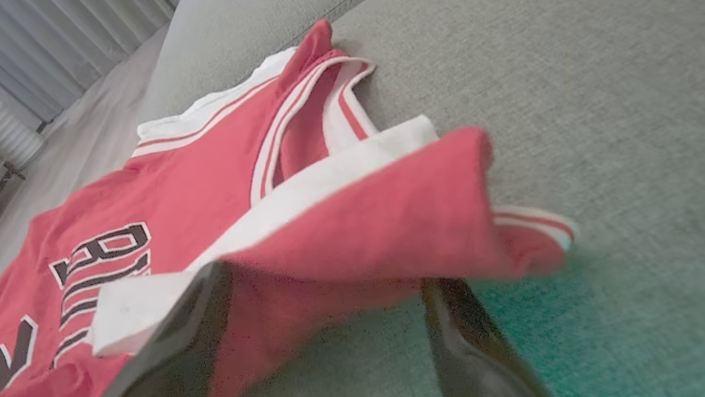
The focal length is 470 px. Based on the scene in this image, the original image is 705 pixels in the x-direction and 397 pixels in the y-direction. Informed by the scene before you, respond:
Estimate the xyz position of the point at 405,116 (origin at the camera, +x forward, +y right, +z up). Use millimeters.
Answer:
(186, 20, 31)

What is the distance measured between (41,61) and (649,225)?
4.080 metres

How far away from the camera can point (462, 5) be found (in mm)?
228

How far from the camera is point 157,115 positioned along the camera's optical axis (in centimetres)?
57.1

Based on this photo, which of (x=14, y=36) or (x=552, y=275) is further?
(x=14, y=36)

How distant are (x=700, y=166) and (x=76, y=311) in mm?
232

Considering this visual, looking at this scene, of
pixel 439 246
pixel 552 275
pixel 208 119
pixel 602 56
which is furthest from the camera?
pixel 208 119

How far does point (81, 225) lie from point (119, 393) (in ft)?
0.781

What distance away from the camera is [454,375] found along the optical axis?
8.1 centimetres

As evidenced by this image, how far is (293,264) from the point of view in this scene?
9.8 centimetres

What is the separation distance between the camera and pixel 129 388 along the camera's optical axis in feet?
0.224

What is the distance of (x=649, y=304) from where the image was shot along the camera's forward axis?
10.1 centimetres

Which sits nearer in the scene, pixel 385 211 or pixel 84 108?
pixel 385 211

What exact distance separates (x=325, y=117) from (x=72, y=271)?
0.153 meters

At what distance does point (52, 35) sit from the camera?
127.95 inches

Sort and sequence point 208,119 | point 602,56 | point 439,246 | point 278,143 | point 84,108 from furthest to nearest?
1. point 84,108
2. point 208,119
3. point 278,143
4. point 602,56
5. point 439,246

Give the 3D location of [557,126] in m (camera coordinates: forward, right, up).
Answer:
(0.144, 0.060, 0.021)

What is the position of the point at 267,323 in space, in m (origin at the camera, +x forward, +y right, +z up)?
(0.115, -0.021, -0.032)

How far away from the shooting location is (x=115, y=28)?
3.319m

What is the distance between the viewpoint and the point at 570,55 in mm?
162

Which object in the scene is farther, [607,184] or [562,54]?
[562,54]

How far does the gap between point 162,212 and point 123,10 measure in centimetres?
362.0

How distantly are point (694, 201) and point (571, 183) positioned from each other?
0.090 ft
